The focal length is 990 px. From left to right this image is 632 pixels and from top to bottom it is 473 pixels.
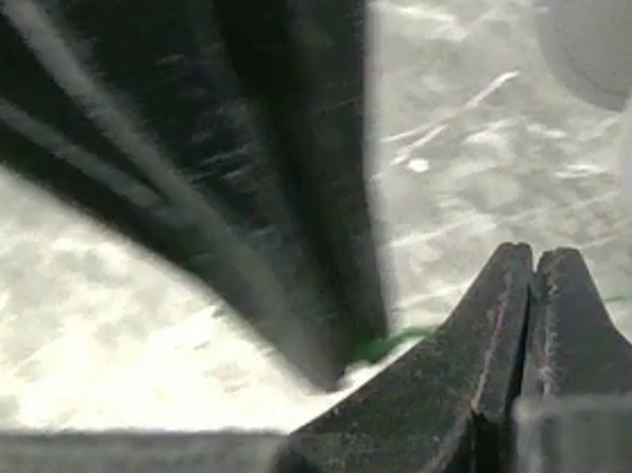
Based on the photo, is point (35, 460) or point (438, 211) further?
point (438, 211)

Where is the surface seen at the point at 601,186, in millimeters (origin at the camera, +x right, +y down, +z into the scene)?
(122, -21, 412)

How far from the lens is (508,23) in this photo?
46.5 cm

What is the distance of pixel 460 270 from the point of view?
0.43 meters

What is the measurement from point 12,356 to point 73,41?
0.43 m

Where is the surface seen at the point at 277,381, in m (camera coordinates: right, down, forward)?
(-0.014, 0.062, 0.451)

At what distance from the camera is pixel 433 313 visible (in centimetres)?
42.8

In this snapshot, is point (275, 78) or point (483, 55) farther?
point (483, 55)

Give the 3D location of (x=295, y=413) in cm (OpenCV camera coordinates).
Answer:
(-0.6, 7.4, 44.2)

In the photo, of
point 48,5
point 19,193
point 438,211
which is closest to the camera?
point 48,5

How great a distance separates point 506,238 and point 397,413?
13.61 inches

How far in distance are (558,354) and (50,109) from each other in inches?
3.42

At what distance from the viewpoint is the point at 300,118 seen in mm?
137

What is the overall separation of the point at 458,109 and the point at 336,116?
33.0cm

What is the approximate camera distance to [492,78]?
458mm

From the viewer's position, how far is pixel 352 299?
0.16m

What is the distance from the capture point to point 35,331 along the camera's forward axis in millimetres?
522

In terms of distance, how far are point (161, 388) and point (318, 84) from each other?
360 millimetres

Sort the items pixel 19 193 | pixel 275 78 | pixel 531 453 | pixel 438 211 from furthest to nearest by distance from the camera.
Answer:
pixel 19 193, pixel 438 211, pixel 275 78, pixel 531 453

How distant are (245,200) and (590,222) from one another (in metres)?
0.30

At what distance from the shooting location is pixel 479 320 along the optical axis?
0.365ft

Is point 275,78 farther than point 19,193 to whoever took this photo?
No

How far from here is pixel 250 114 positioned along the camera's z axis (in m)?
0.13
